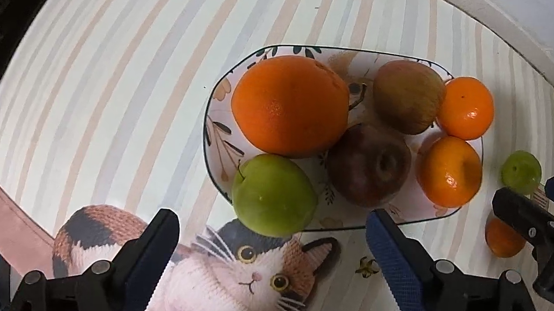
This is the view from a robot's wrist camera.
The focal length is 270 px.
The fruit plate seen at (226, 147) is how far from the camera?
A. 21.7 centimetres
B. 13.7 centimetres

A

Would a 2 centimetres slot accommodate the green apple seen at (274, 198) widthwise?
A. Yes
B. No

B

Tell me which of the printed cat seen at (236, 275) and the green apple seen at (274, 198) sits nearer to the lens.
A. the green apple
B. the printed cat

A

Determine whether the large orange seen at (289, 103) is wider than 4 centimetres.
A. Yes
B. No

A

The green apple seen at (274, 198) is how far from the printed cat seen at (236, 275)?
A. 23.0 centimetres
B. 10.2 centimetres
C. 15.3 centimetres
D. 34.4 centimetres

B

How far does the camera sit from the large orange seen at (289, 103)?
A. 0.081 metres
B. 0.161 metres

B

